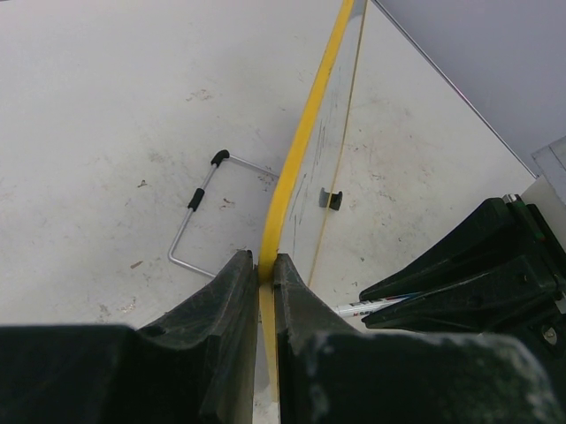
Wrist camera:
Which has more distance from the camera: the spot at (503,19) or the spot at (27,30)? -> spot at (503,19)
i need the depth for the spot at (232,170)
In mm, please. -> 473
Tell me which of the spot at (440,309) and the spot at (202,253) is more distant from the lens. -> spot at (202,253)
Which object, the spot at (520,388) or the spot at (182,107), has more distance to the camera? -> spot at (182,107)
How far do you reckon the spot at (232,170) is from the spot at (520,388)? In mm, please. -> 454
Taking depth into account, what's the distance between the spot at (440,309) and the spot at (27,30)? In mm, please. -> 529
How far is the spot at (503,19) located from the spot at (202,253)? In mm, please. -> 734
